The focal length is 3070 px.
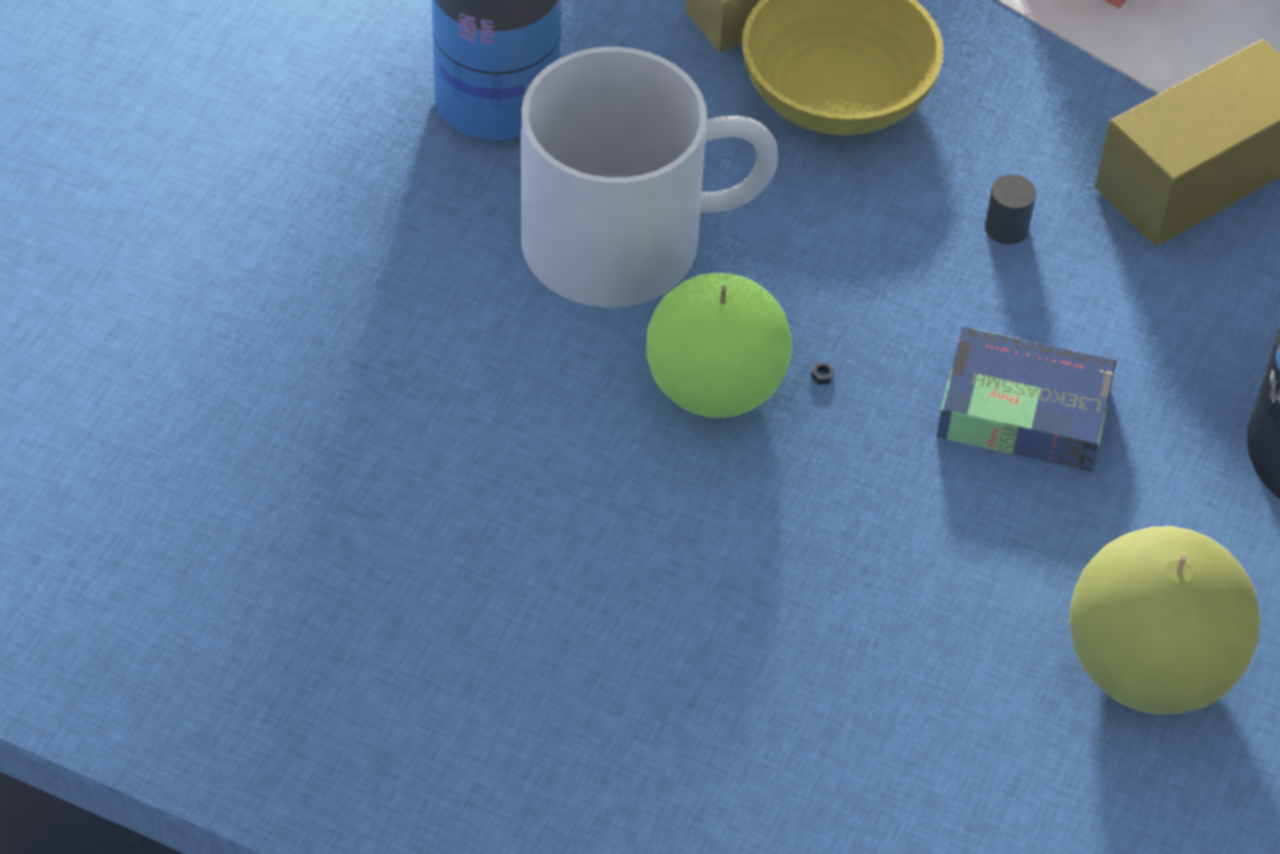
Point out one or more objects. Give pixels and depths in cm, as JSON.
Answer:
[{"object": "bowl", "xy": [842, 61], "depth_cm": 156.3}, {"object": "cap", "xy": [1010, 209], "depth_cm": 147.7}]

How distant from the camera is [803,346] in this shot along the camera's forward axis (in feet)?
4.772

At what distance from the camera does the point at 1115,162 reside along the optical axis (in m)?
1.493

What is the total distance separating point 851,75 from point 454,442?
304 millimetres

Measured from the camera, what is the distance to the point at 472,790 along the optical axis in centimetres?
130.2

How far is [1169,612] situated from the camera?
1283 mm

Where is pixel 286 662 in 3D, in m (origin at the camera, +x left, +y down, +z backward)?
(0.154, 0.103, -1.338)

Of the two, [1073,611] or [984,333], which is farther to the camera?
[984,333]

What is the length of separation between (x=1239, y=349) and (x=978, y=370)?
0.136 meters

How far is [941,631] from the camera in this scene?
1.359 meters

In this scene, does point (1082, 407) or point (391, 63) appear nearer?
point (1082, 407)

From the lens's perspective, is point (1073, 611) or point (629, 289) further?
point (629, 289)

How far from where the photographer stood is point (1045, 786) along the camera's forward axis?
4.306ft

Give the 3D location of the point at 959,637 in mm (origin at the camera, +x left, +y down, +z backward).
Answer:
(-141, 93, -1357)

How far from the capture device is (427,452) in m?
1.409

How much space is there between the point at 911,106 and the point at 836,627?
29.3 cm

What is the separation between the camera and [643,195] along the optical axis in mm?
1404

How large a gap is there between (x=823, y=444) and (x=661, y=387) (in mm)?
80
